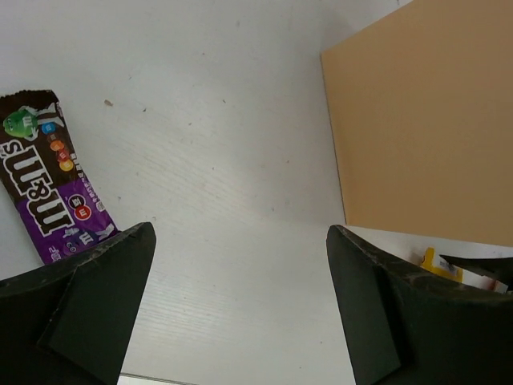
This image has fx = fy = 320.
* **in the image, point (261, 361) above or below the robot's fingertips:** below
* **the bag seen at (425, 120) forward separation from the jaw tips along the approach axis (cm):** 14.0
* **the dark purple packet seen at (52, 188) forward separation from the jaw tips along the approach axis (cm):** 6.6
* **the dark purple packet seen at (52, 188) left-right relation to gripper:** left
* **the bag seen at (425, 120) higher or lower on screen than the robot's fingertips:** higher
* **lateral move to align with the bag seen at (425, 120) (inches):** right 6.1
